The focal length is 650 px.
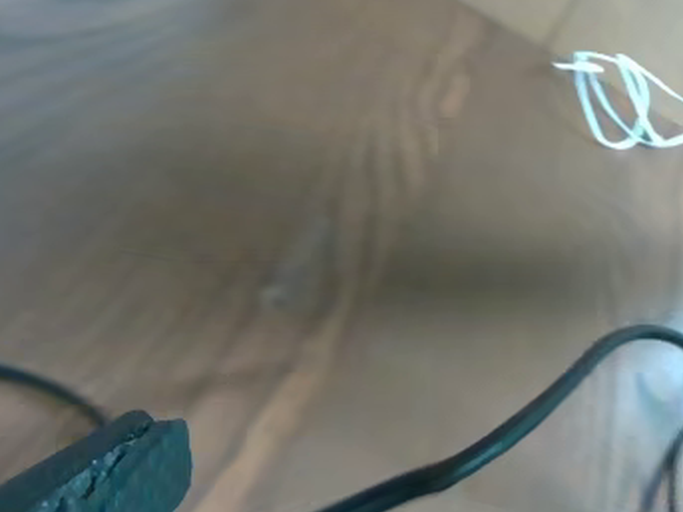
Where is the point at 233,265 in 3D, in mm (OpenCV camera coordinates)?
(-55, 5, 354)

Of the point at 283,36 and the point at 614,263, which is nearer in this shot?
the point at 614,263

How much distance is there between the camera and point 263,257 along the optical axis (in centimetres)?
36.5

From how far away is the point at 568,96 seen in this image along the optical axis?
0.665m

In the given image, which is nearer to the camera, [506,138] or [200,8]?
[200,8]

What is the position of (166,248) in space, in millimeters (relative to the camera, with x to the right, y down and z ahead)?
(-87, -5, 347)

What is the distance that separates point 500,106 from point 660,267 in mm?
209

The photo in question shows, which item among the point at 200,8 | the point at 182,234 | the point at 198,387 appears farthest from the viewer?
the point at 200,8

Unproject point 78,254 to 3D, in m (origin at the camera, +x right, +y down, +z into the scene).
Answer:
(-0.122, -0.002, 0.328)

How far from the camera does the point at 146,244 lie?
0.345 metres

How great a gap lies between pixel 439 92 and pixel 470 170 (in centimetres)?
10.4

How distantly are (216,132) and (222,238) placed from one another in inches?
3.59

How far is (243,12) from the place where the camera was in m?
0.537

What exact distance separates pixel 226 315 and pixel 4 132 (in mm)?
155

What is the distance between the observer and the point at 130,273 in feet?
1.083

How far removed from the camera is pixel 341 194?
1.390ft

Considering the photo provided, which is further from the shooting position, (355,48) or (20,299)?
(355,48)

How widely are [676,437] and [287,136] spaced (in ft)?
1.036

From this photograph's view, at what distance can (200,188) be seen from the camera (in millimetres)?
384

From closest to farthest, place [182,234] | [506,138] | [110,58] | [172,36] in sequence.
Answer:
[182,234] → [110,58] → [172,36] → [506,138]

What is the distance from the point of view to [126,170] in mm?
375

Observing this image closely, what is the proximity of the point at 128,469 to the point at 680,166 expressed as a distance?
27.50 inches

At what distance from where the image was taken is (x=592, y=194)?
1.772 feet
